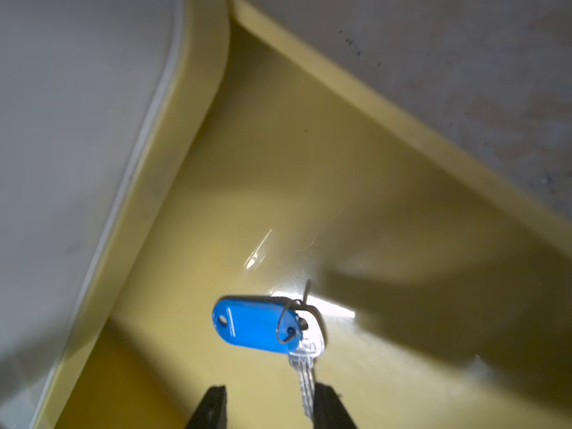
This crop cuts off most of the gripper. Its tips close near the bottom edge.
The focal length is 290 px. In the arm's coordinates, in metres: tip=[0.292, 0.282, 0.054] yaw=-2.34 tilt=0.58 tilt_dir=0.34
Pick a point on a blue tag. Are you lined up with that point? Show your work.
Blue tag: pixel (246, 317)
Where the gripper would land: (308, 342)
Offset right in the image ≈ -0.029 m
Offset up in the image ≈ 0.005 m
Image right, in the arm's axes = (cos(yaw), sin(yaw)) = (cos(-2.34), sin(-2.34)) = (-0.696, -0.718)
Image up, in the arm's axes = (-sin(yaw), cos(yaw)) = (0.718, -0.696)
Move = offset right * image right + offset up * image up = -0.029 * (-0.696, -0.718) + 0.005 * (0.718, -0.696) = (0.024, 0.017) m
Goal = tip + move = (0.292, 0.282) + (0.024, 0.017) = (0.316, 0.299) m
Distance to move = sqrt(0.024^2 + 0.017^2) = 0.029 m
Lined up (within 0.02 m)? 0.029 >= 0.02, so no
